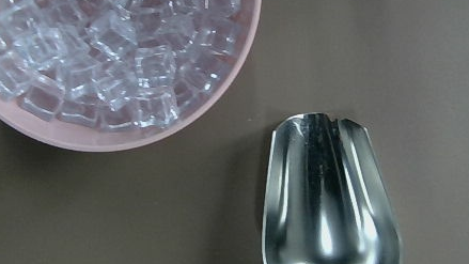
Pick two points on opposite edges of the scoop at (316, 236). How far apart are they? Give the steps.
Actual span ~ 9.8 cm
Edge pixels: (262, 236), (399, 236)
Apparent span = 399 - 262 = 137 px
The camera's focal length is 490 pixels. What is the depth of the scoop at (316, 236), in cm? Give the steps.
Depth = focal length * actual span / apparent span = 490 * 9.8 / 137 = 35.1 cm
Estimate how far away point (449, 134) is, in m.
0.39
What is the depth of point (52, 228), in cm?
39.1
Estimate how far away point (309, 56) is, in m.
0.39
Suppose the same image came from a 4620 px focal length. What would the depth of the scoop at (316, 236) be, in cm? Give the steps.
Depth = focal length * actual span / apparent span = 4620 * 9.8 / 137 = 330.5 cm
